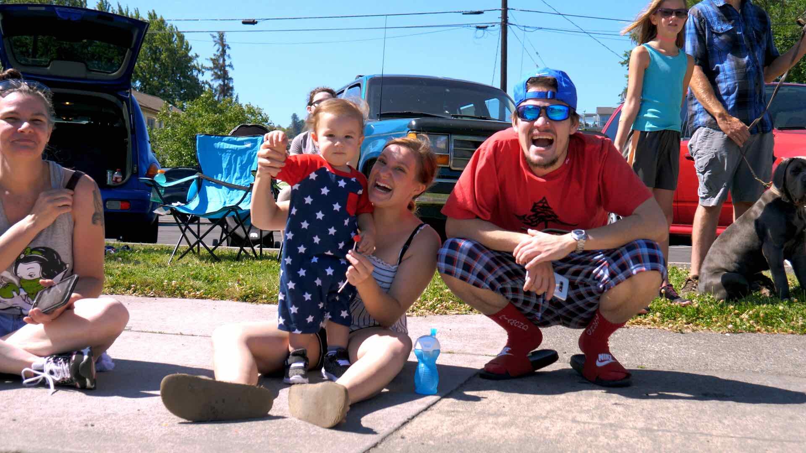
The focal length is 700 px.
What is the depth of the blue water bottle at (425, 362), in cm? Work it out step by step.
Opposite edges: (431, 328), (431, 395)
Real size: about 26.5 cm
Size in pixels = 395 - 328 = 67 px
Distance from the camera = focal length * real size / size in pixels = 700 * 26.5 / 67 = 276.9 cm
